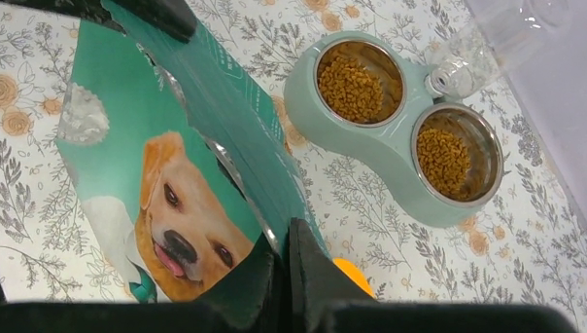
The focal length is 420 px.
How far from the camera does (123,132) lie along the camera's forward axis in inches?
9.15

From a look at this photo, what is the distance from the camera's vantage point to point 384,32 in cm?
60.5

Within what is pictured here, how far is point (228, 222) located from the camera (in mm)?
177

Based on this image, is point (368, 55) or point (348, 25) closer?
point (368, 55)

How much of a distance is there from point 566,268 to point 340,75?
16.46 inches

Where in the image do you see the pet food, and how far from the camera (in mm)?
(351, 86), 534 mm

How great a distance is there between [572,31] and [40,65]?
26.03 inches

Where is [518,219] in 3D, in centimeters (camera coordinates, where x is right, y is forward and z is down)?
(31.4, 58.5, 7.4)

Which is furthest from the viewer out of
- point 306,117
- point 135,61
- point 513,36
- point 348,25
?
point 348,25

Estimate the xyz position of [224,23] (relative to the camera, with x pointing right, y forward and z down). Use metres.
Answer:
(-0.088, 0.539, -0.182)

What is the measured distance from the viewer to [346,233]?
1.676ft

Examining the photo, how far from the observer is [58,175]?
439mm

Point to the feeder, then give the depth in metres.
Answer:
[342, 137], 0.506 metres

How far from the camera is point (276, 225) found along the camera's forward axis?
0.398 feet

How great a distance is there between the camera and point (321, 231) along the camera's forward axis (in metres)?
0.502

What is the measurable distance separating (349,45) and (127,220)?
1.227ft

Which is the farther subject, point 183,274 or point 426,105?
point 426,105

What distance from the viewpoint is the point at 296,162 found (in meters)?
0.517

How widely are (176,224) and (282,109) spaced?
0.344 metres
